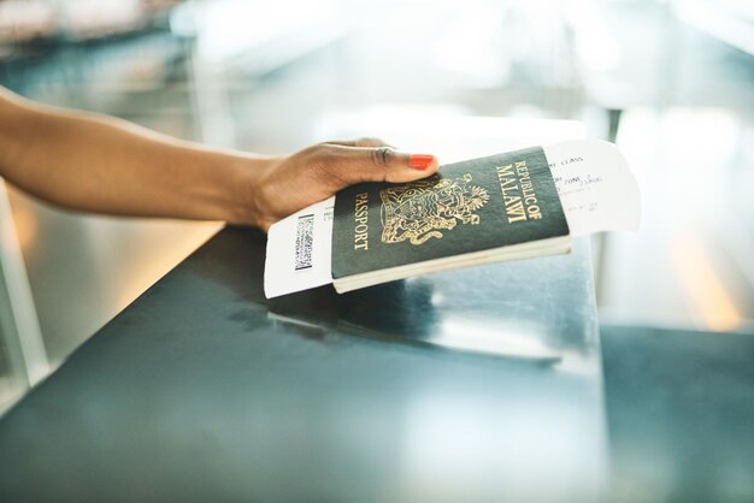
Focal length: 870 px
> Next: overall length of the passport cover near (446,214). Use inches.
Approximately 4.8 inches.
> Roughly how long would you say the paper slip near (572,176) is in inches?
Maybe 7.9 inches.
